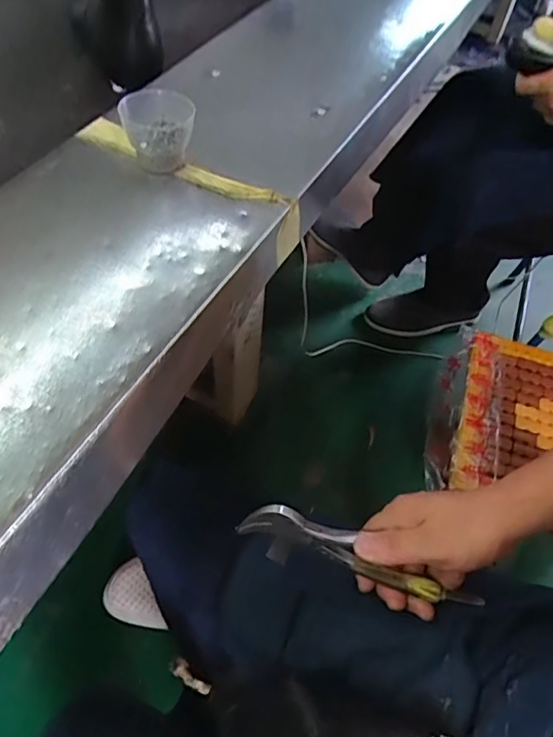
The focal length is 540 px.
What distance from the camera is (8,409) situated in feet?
1.163

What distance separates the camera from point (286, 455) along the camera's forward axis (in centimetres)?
110.4

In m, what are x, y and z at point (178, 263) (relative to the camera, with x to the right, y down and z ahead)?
(-0.078, -0.083, 0.432)

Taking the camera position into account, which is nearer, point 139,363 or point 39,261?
point 139,363

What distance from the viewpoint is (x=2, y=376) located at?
367 mm

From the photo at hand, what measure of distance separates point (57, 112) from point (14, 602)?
55.3 centimetres

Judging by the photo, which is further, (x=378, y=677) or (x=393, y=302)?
(x=393, y=302)

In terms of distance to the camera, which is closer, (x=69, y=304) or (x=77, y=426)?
(x=77, y=426)

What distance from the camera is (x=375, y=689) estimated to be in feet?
1.292

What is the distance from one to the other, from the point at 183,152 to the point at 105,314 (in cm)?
18.7

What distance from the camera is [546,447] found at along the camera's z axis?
61.7cm

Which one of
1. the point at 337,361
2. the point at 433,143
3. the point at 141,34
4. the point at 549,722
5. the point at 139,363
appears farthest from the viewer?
the point at 337,361

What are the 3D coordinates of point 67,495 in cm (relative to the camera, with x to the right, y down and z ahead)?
(-12.7, 7.7, 33.1)

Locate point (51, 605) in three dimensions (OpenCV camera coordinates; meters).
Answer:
(-0.359, 0.379, 0.864)

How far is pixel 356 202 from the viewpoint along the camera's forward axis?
1.367 m

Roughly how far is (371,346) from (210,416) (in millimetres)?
402

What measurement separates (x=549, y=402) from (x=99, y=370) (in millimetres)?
525

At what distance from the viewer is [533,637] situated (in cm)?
38.9

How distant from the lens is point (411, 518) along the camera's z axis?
406 millimetres

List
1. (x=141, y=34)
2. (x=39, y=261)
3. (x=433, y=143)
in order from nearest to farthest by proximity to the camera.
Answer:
(x=39, y=261) → (x=141, y=34) → (x=433, y=143)

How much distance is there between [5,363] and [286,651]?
0.311m

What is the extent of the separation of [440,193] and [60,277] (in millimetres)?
714

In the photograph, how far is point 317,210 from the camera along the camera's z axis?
122.0cm
